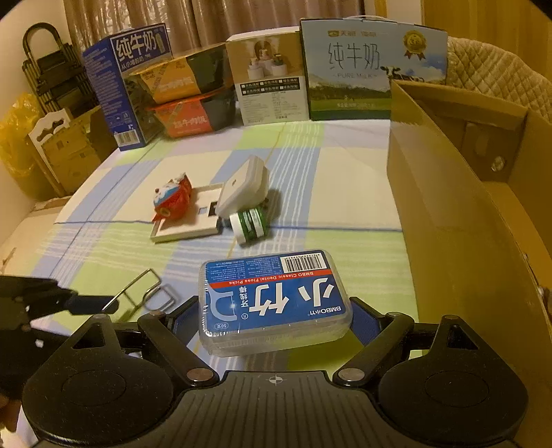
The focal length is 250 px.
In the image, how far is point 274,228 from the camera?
0.906ft

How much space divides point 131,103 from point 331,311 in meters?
0.558

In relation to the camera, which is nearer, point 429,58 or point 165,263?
point 165,263

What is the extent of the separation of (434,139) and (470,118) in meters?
0.175

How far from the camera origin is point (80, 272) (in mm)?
271

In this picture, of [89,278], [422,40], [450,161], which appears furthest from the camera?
[422,40]

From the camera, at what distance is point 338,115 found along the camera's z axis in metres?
0.435

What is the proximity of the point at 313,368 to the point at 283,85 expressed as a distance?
1.448ft

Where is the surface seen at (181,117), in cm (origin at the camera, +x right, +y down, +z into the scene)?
(-18.5, -23.9, 44.6)

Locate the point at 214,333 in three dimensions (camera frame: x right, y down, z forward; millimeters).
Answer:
(-28, 43, 109)

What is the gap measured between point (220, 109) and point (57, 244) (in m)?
0.392

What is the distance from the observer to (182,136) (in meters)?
0.489

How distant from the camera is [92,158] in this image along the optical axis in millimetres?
918

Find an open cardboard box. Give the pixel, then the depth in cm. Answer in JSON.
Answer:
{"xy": [449, 193], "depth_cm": 12.3}

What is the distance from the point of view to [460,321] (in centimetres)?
7.4

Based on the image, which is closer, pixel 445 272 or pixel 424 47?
pixel 445 272

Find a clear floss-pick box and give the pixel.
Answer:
[274, 302]

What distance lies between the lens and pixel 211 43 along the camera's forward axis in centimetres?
104.6

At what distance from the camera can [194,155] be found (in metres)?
0.424
